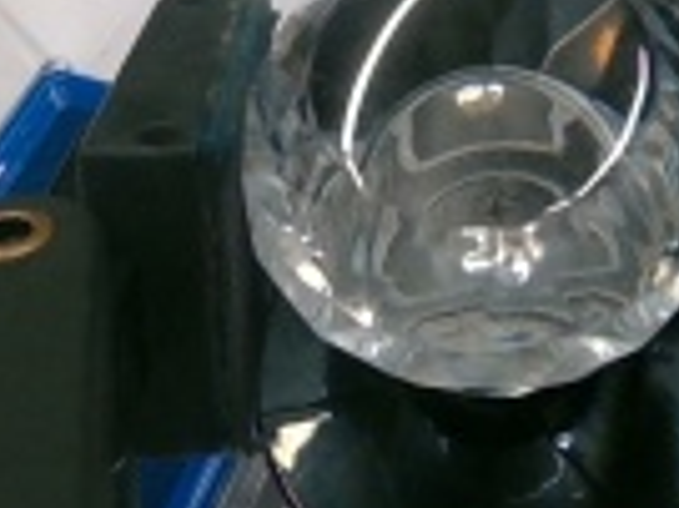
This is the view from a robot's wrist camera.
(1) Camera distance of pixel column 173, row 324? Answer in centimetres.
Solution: Estimated at 8.7cm.
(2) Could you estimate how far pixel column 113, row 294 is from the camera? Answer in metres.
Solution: Pixel column 113, row 294 sits about 0.079m away.
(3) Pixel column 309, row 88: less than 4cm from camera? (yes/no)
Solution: no
